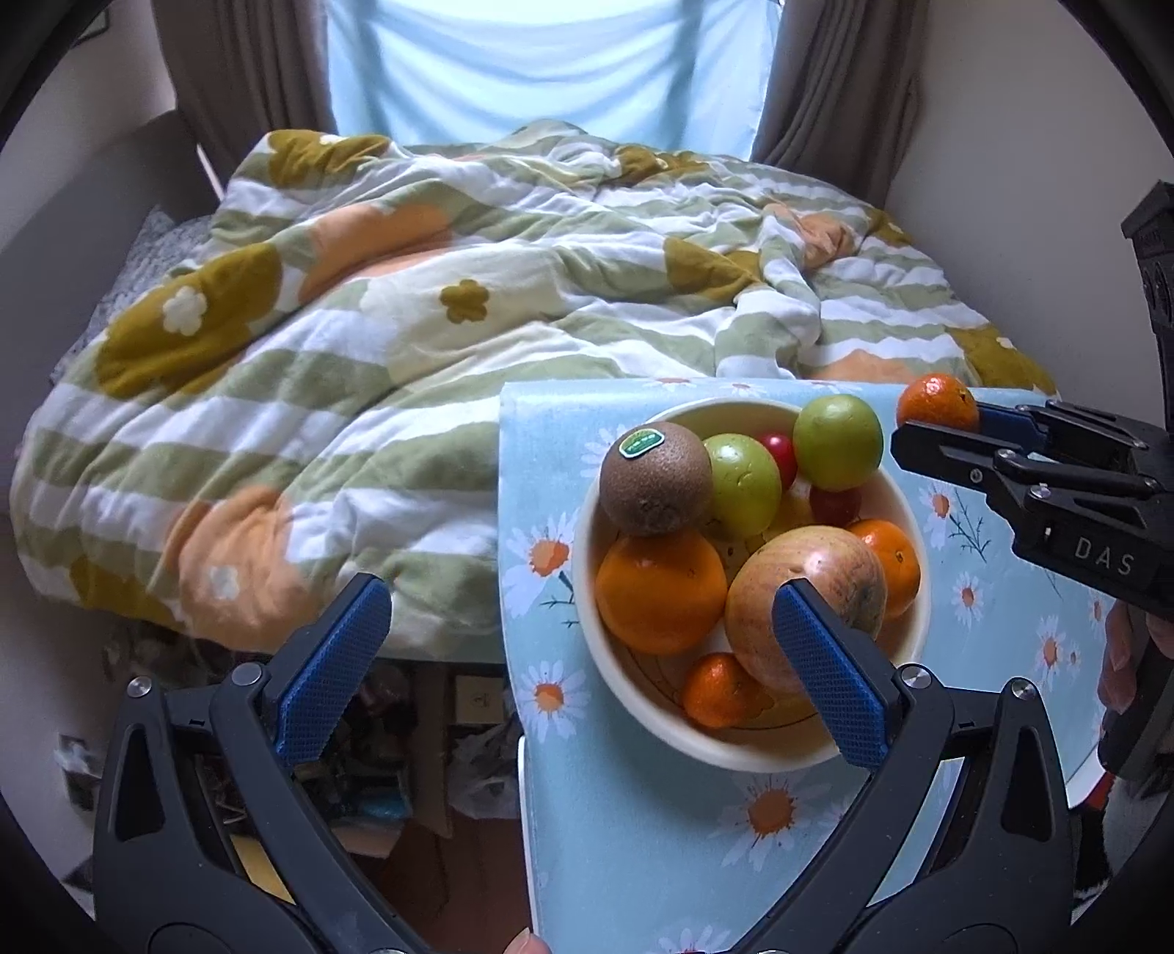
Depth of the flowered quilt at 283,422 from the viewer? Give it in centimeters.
46.5 cm

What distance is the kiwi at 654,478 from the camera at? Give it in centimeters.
17.3 cm

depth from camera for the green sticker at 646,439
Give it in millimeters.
187 mm

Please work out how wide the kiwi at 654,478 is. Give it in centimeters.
4.7 cm

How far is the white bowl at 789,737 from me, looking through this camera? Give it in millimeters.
164 mm

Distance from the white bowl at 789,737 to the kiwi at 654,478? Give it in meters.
0.141 m

